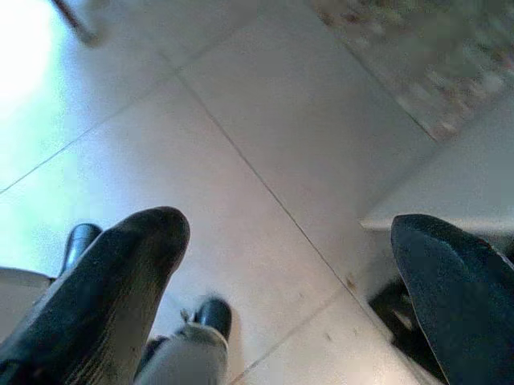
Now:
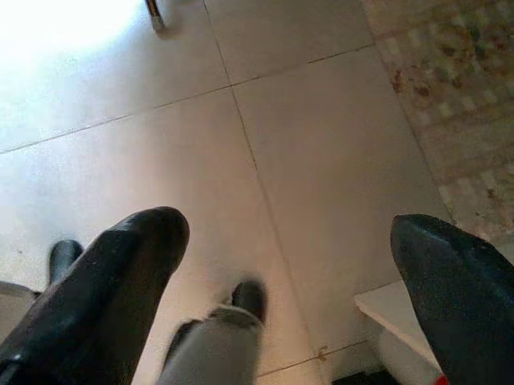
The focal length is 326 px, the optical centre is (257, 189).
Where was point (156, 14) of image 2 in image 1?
[76, 25]
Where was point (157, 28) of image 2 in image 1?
[83, 39]
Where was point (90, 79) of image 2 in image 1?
[34, 111]
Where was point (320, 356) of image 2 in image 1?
[349, 285]
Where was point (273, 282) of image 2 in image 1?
[283, 236]
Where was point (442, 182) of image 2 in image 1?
[397, 93]
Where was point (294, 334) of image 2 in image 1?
[319, 275]
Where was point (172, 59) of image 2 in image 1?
[109, 64]
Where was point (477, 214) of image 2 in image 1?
[437, 111]
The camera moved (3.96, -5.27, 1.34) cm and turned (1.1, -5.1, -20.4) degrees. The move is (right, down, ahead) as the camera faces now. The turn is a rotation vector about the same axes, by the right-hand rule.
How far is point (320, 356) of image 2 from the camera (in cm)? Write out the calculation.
In image 1: (349, 285)
Lens distortion: small
Without the rotation = (349, 285) rotated by (-1.1, 5.1, 20.4) degrees = (339, 326)
Shift in y = 326 − 356 = -30 px
Pixels from centre = 326 − 189 = 137 px
Depth = (focal length × move down − pixels from centre × move ahead) ÷ shift = (326 × (-5.27) − 137 × 1.34) ÷ (-30) = (-1718.02 − 183.58) ÷ (-30) = -1901.6 ÷ (-30) = 63.4 cm
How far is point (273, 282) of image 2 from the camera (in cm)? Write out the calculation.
In image 1: (283, 236)
Lens distortion: small
Without the rotation = (283, 236) rotated by (-1.1, 5.1, 20.4) degrees = (293, 254)
Shift in y = 254 − 282 = -28 px
Pixels from centre = 254 − 189 = 65 px
Depth = (focal length × move down − pixels from centre × move ahead) ÷ shift = (326 × (-5.27) − 65 × 1.34) ÷ (-28) = (-1718.02 − 87.1) ÷ (-28) = -1805.12 ÷ (-28) = 64.5 cm
